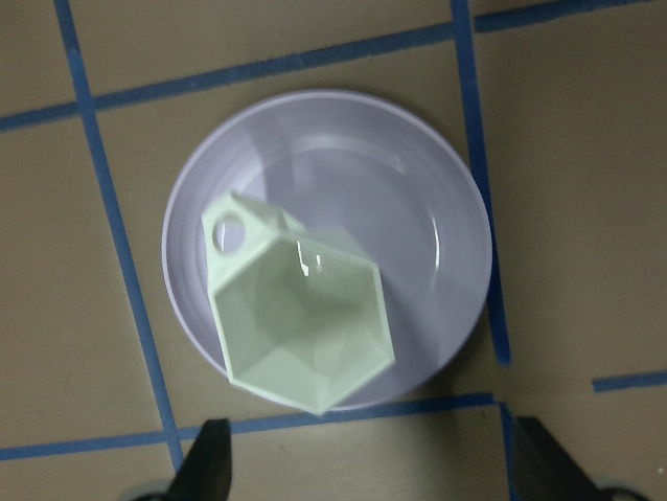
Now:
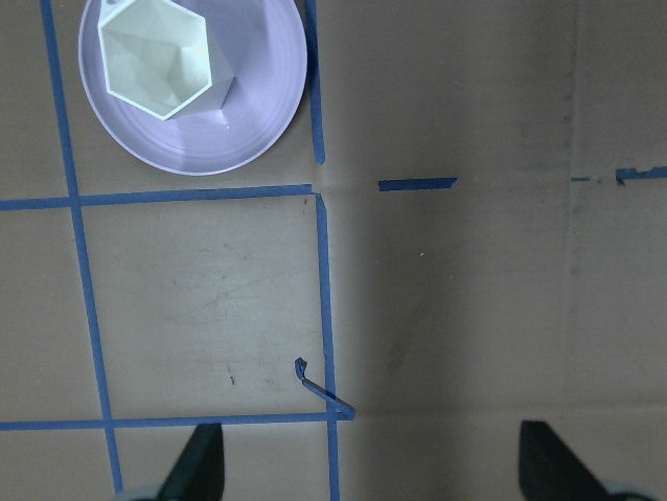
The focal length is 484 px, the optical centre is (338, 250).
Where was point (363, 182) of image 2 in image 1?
[569, 383]
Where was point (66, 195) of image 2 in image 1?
[160, 429]
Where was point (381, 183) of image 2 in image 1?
[596, 382]
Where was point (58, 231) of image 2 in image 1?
[154, 473]
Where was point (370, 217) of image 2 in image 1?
[582, 427]
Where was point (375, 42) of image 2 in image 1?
[580, 194]
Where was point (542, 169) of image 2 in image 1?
out of view
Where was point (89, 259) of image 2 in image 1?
out of view
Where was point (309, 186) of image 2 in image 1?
[490, 395]
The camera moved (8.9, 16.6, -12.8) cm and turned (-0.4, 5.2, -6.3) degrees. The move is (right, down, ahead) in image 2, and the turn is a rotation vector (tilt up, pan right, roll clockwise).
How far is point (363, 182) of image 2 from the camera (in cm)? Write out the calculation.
Match in image 1: (569, 383)
Lens distortion: small
Without the rotation = (569, 383) rotated by (0.4, -5.2, 6.3) degrees = (502, 396)
Disparity in y = 396 − 182 = 214 px
Pixels from centre = 396 − 250 = 146 px
Depth = (focal length × move down − pixels from centre × move ahead) ÷ disparity = (484 × 16.6 − 146 × (-12.8)) ÷ 214 = (8034.4 − (-1868.8)) ÷ 214 = 9903.2 ÷ 214 = 46.3 cm
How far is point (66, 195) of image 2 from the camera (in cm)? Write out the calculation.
Match in image 1: (160, 429)
Lens distortion: small
Without the rotation = (160, 429) rotated by (0.4, -5.2, 6.3) degrees = (89, 409)
Disparity in y = 409 − 195 = 214 px
Pixels from centre = 409 − 250 = 159 px
Depth = (focal length × move down − pixels from centre × move ahead) ÷ disparity = (484 × 16.6 − 159 × (-12.8)) ÷ 214 = (8034.4 − (-2035.2)) ÷ 214 = 10069.6 ÷ 214 = 47.1 cm
